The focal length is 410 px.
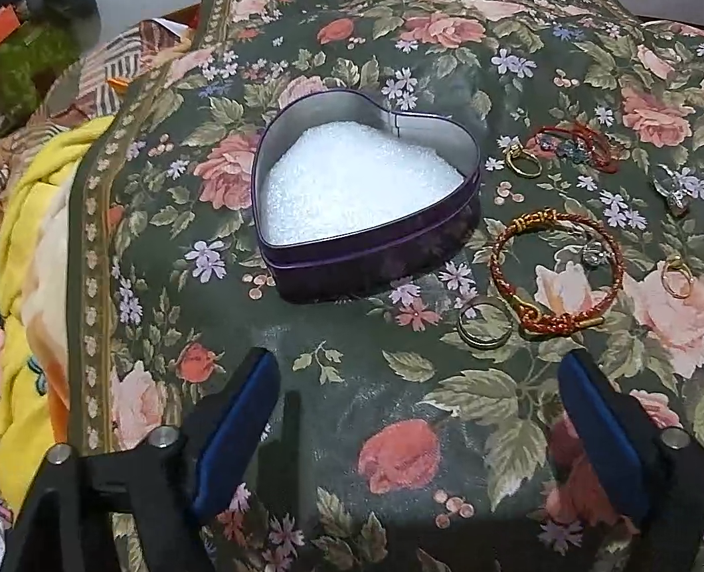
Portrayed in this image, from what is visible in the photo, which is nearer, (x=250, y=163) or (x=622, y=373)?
(x=622, y=373)

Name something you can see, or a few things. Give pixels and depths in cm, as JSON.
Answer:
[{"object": "green floral bedspread", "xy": [404, 415], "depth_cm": 13.6}, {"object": "pale stone", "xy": [523, 160], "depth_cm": 20.2}, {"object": "small silver charm", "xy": [593, 253], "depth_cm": 16.1}]

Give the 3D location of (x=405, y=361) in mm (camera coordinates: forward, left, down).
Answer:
(148, -19, 28)

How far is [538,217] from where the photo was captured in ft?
0.573

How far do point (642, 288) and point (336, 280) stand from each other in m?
0.135

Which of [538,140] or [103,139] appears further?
[103,139]

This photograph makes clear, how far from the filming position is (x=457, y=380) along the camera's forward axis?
0.462ft

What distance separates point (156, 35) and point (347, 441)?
3.362ft

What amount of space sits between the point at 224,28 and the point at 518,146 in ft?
1.456

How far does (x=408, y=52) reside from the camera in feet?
0.751

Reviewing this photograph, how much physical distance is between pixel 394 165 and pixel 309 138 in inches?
1.89

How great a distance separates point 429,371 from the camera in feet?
0.475

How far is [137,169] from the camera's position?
231 millimetres

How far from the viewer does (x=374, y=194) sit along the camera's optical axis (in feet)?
0.549

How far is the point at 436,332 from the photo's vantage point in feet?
0.516

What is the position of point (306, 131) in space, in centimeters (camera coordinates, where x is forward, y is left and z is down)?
(19.6, 2.5, -7.7)

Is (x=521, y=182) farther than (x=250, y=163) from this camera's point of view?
No

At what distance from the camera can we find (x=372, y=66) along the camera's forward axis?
23.2 centimetres
